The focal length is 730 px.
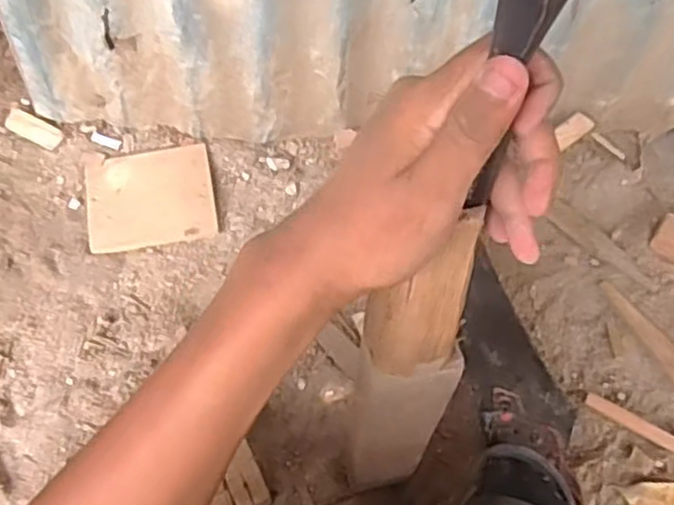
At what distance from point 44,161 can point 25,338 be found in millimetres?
214

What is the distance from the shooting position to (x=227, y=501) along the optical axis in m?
0.651

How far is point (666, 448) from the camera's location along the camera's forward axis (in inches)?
28.30

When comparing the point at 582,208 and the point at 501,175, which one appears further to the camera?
the point at 582,208

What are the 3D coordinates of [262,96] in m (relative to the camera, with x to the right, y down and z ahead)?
(-0.081, -0.171, 0.795)

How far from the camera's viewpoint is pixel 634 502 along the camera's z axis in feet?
2.269

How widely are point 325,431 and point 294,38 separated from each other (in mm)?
398

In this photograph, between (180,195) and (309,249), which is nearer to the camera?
(309,249)

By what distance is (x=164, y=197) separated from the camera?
2.672ft

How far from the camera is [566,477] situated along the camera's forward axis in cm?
67.1

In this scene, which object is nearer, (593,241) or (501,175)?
(501,175)

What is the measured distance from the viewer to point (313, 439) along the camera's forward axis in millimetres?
723

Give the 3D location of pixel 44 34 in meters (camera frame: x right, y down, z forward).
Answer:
(-0.295, -0.220, 0.735)

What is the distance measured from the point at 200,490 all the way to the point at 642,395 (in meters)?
0.591

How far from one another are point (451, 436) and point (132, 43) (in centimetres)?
51.0

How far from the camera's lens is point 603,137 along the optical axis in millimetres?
884

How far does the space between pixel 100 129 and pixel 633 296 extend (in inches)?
24.77

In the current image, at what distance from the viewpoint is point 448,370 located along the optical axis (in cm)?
43.9

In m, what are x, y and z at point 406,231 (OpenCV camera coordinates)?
(0.025, -0.008, 0.262)

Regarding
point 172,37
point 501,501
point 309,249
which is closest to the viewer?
point 309,249

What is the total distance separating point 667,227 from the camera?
81.9 cm

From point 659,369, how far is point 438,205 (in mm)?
603

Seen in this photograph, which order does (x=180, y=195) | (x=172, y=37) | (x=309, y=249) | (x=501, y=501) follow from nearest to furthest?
(x=309, y=249) → (x=501, y=501) → (x=172, y=37) → (x=180, y=195)
